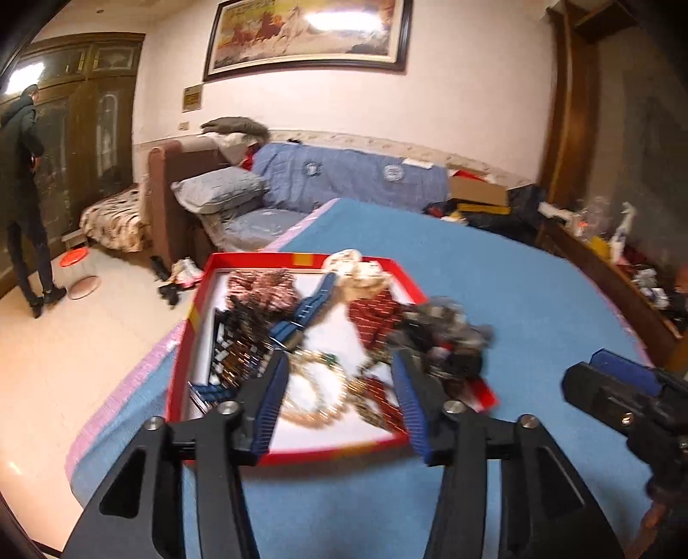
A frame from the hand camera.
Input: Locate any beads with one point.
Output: x=320, y=397
